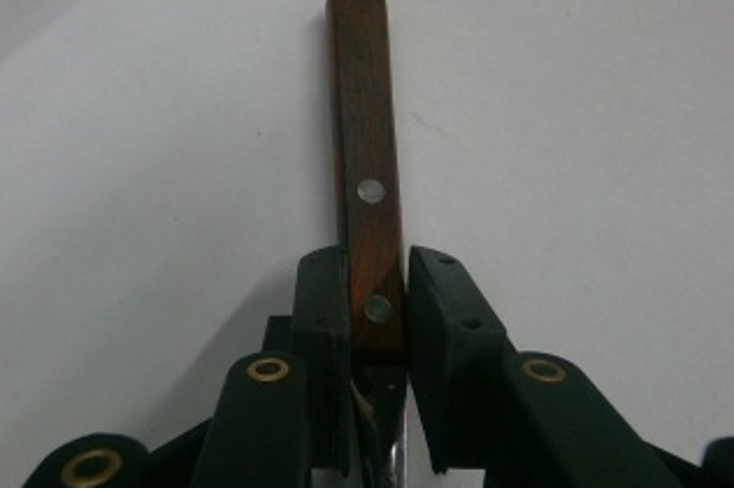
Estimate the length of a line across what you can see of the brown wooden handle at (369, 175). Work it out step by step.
Actual size ≈ 1.1 cm
Edge pixels: (338, 178), (396, 174)
Size in the image = sqrt((396 - 338)^2 + (178 - 174)^2) = 58 px
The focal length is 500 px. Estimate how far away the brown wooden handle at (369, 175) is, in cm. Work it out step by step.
Distance from the camera = focal length * actual size / size in the image = 500 * 1.1 / 58 = 9.5 cm
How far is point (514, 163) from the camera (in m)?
0.129
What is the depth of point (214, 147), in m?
0.122
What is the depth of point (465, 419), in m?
0.072
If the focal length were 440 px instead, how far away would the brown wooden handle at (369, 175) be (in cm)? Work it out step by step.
Distance from the camera = focal length * actual size / size in the image = 440 * 1.1 / 58 = 8.3 cm
